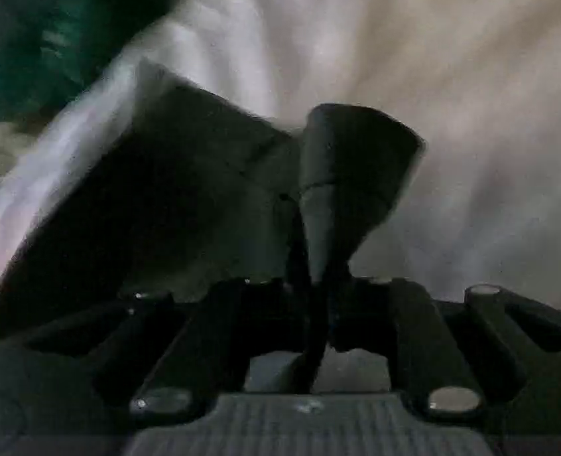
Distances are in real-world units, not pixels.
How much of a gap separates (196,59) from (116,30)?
34.11 inches

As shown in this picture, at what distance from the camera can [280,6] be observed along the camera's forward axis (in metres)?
0.49

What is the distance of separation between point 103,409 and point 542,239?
0.20 metres

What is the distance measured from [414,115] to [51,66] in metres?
1.41

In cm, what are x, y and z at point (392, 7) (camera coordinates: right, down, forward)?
(9.2, -18.0, 37.4)

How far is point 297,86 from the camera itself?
0.38m

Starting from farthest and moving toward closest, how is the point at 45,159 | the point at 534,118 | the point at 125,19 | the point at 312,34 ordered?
the point at 125,19, the point at 45,159, the point at 312,34, the point at 534,118

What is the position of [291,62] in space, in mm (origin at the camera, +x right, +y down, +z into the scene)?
(9, -142, 414)

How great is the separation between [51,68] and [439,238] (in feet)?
4.79

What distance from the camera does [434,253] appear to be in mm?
228

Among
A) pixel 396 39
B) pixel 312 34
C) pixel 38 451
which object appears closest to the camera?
pixel 38 451

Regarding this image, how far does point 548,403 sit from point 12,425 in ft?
0.22

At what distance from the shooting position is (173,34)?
23.74 inches

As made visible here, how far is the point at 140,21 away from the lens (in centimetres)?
125.0

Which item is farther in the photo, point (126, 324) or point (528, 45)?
point (528, 45)

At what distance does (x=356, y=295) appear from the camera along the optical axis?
0.10m

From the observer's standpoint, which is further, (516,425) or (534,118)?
(534,118)

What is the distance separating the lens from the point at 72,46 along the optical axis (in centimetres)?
120.2

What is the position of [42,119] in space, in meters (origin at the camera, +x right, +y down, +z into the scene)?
(-0.733, -0.305, 1.369)

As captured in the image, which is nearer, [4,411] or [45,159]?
[4,411]

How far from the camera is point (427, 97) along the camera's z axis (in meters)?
0.29

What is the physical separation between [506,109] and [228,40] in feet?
1.13

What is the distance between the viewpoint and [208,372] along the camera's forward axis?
0.07 meters
